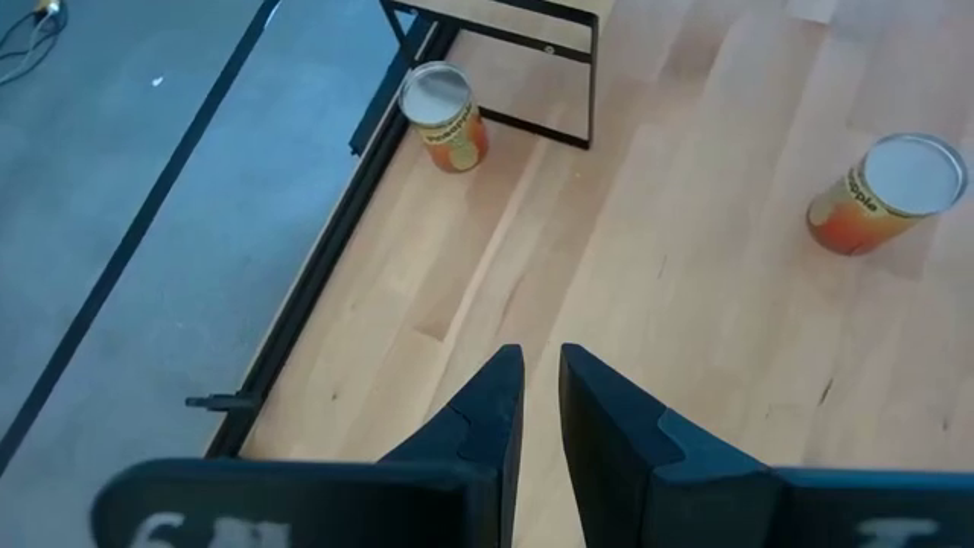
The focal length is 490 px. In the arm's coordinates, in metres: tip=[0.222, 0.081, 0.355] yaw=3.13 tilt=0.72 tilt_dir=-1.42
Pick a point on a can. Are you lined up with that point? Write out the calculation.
Can: at (904, 183)
Going straight down, the gripper lands at: (558, 439)
Offset right in the image ~ 0.267 m
Offset up in the image ~ 0.174 m
Image right, in the arm's axes = (cos(yaw), sin(yaw)) = (cos(3.13), sin(3.13)) = (-1.000, 0.012)
Image up, in the arm's axes = (-sin(yaw), cos(yaw)) = (-0.012, -1.000)
Move = offset right * image right + offset up * image up = 0.267 * (-1.000, 0.012) + 0.174 * (-0.012, -1.000) = (-0.269, -0.171) m
Target = tip + move = (0.222, 0.081) + (-0.269, -0.171) = (-0.047, -0.090) m
Distance to move = sqrt((-0.269)**2 + (-0.171)**2) = 0.319 m
Lined up (within 0.02 m)? 0.319 >= 0.02, so no
